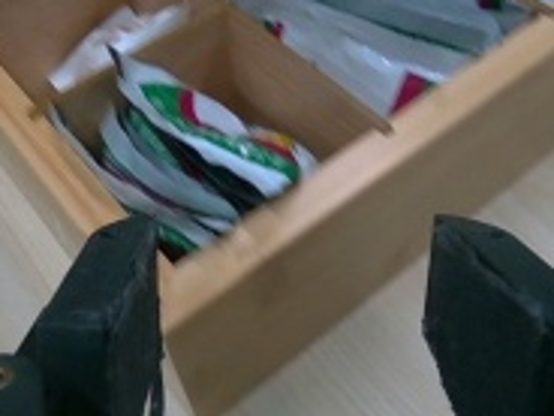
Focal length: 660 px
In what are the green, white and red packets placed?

In a wooden box

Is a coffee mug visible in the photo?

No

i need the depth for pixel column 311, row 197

163 mm

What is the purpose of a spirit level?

A spirit level is used to check whether a surface is perfectly horizontal or vertical.

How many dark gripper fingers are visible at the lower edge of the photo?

Two

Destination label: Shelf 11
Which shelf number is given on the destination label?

Shelf 11

